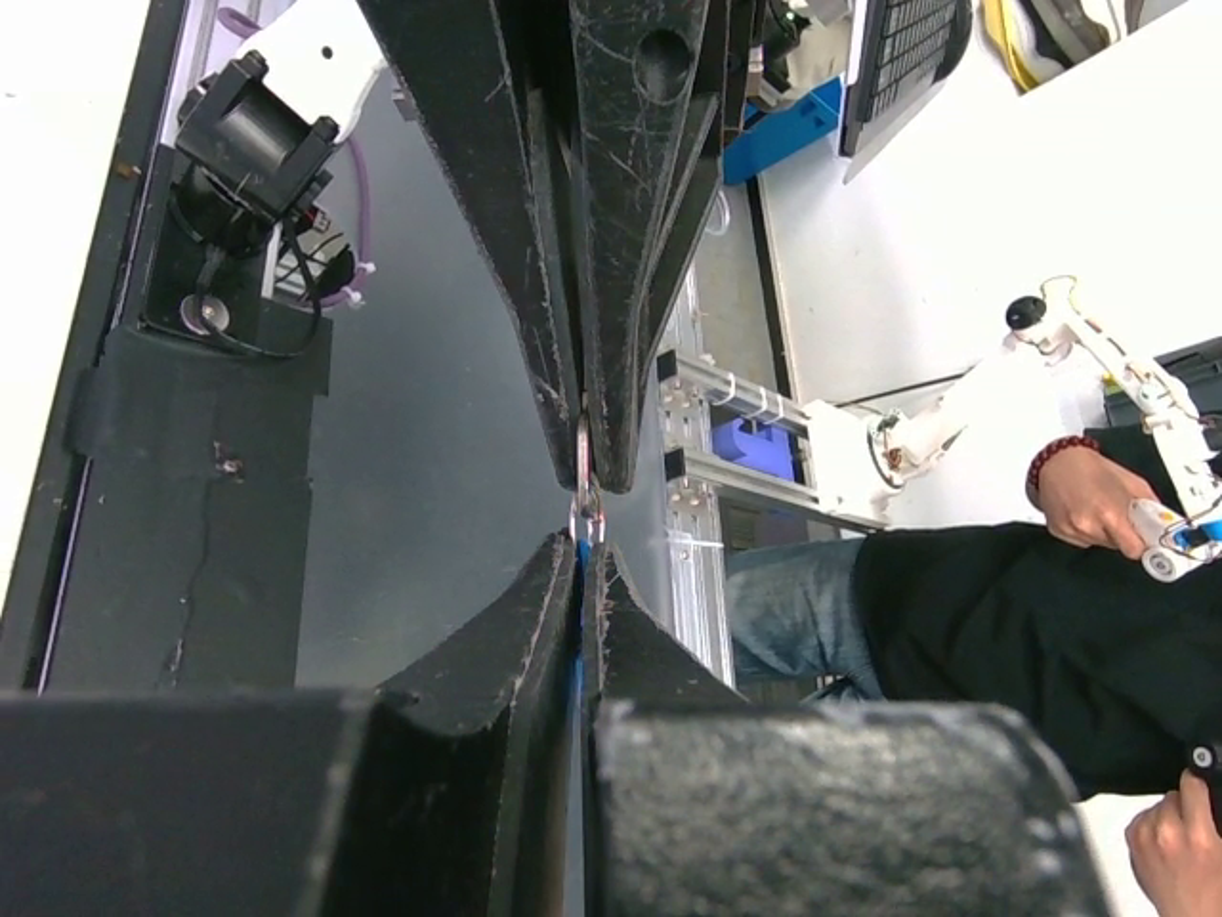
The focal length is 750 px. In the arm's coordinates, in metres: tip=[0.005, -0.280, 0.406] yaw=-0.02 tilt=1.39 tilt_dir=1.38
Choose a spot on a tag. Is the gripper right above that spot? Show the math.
Tag: at (583, 566)
Going straight down, the gripper lands at: (120, 711)
Gap right in the picture: about -0.012 m, ignoring height (the point only appears right of the landing spot because of the viewpoint)
Gap up in the picture: about -0.009 m, ignoring height (the point only appears above the landing spot because of the viewpoint)
Picture right, in the arm's axes = (cos(yaw), sin(yaw)) = (cos(-0.02), sin(-0.02)) = (1.000, -0.020)
Picture up, in the arm's axes = (-sin(yaw), cos(yaw)) = (0.020, 1.000)
Move = gap right * picture right + gap up * picture up = -0.012 * (1.000, -0.020) + (-0.009) * (0.020, 1.000) = (-0.012, -0.009) m
Goal = tip + move = (0.005, -0.280) + (-0.012, -0.009) = (-0.007, -0.289) m
Distance to move = sqrt((-0.012)^2 + (-0.009)^2) = 0.015 m
Lined up (within 0.02 m)? 0.015 < 0.02, so yes
